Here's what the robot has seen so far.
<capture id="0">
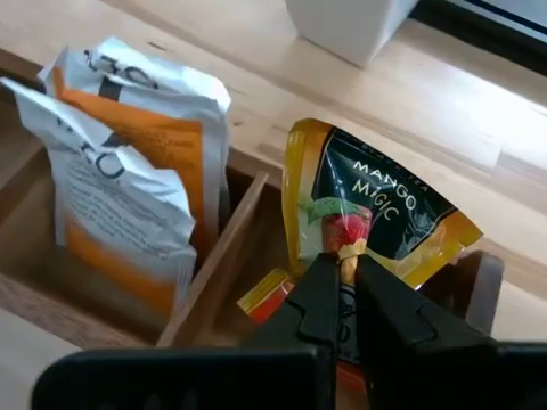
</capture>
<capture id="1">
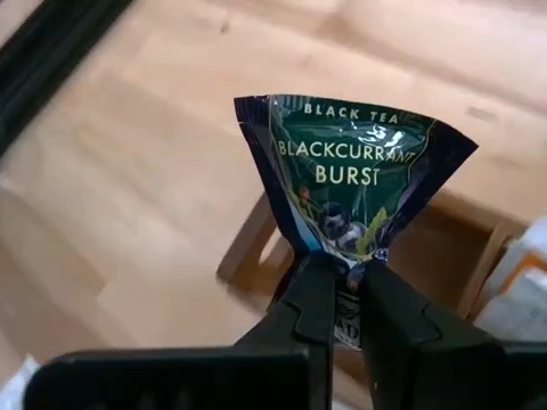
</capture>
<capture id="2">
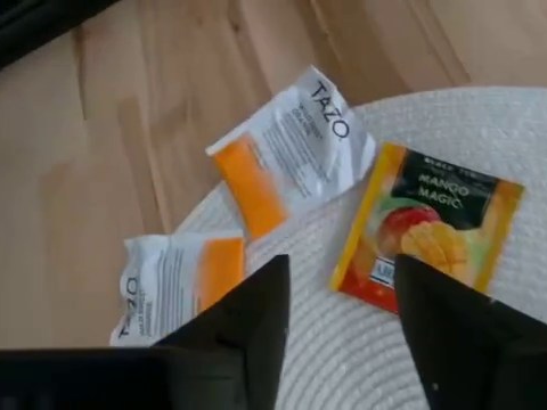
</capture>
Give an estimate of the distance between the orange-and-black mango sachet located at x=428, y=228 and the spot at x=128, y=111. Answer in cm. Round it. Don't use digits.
twenty-one centimetres
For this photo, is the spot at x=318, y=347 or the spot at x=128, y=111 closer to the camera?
the spot at x=318, y=347
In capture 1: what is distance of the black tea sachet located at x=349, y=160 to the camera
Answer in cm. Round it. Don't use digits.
nine centimetres
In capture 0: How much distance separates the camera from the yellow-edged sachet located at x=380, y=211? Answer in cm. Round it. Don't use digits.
eleven centimetres
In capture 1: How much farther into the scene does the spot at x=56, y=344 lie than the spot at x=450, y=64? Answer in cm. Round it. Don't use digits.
three centimetres
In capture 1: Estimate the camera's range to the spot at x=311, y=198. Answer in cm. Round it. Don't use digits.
nine centimetres
